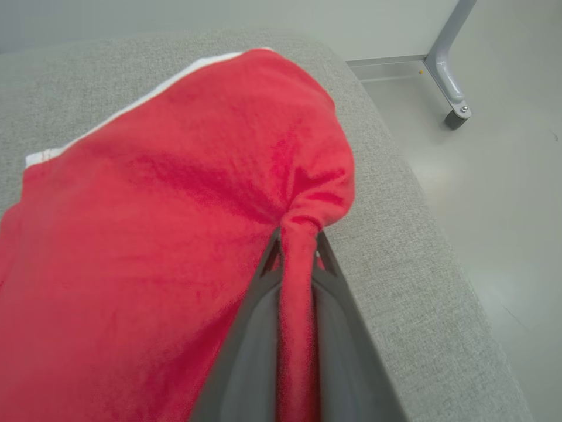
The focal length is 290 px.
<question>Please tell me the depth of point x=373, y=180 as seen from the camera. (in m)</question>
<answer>0.219</answer>
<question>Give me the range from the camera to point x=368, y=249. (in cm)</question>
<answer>19.6</answer>
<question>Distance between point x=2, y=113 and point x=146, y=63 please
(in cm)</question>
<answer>10.6</answer>
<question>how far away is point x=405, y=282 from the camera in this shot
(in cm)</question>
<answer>18.8</answer>
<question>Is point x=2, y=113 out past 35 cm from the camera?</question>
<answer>no</answer>
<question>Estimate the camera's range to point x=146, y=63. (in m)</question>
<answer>0.234</answer>
